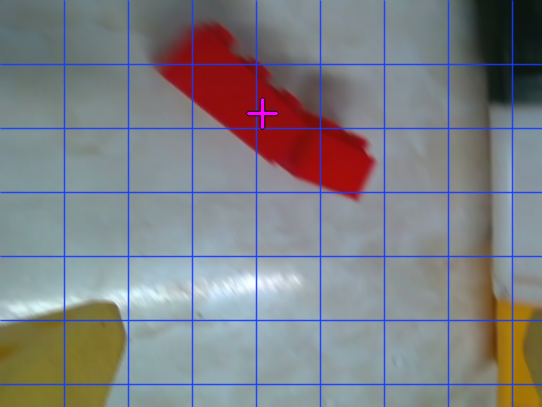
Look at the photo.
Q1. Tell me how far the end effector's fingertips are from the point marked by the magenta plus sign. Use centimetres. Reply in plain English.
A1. The point marked by the magenta plus sign sits 7.3cm from the gripper's fingertips.

